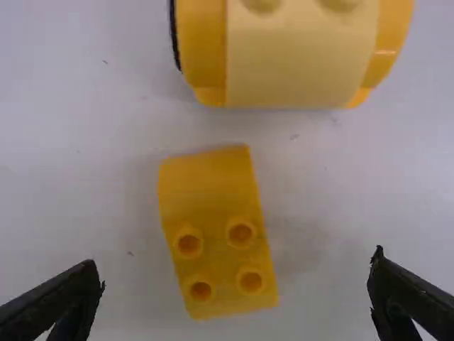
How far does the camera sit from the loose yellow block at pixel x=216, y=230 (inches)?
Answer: Roughly 3.4 inches.
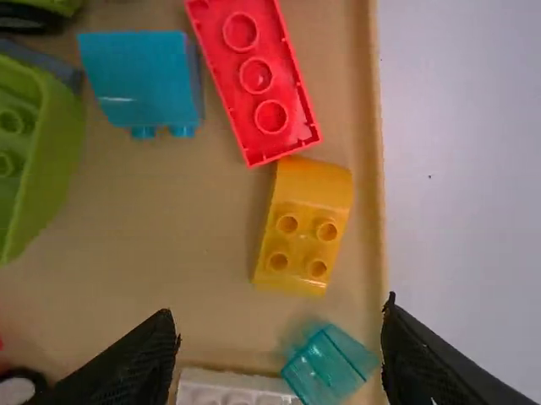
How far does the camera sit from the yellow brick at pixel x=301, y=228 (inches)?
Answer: Roughly 5.2 inches.
